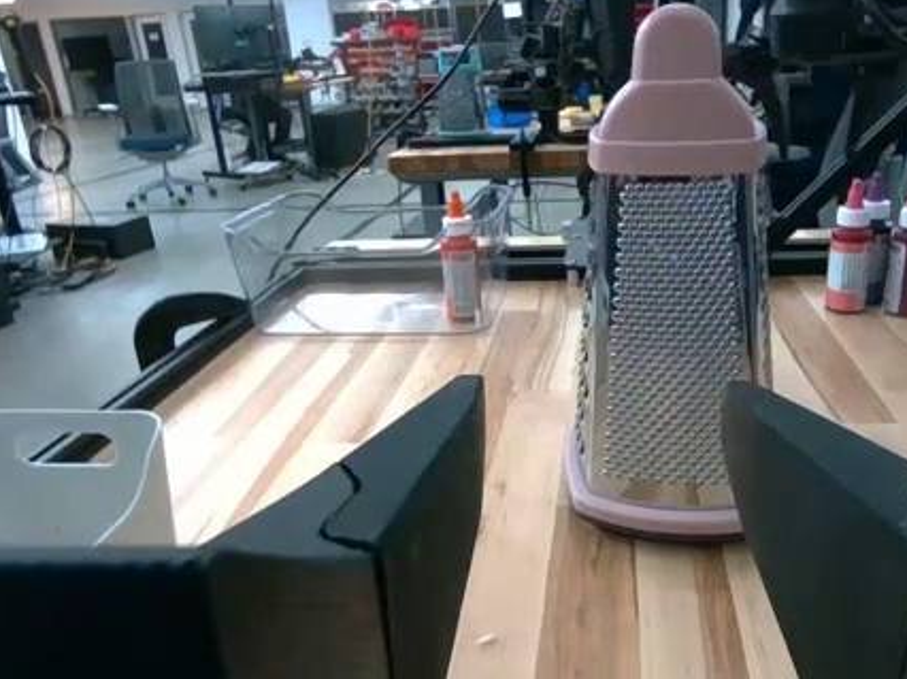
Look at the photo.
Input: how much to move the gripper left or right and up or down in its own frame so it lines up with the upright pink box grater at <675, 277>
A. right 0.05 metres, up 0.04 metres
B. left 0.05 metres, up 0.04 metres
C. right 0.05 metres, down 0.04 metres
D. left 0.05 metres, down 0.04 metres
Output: C. right 0.05 metres, down 0.04 metres
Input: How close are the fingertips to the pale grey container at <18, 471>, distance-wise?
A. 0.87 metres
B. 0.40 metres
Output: B. 0.40 metres
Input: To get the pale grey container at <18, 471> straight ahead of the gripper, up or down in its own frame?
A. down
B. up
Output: A. down
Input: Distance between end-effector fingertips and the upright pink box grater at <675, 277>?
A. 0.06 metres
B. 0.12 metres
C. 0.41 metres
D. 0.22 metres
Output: D. 0.22 metres
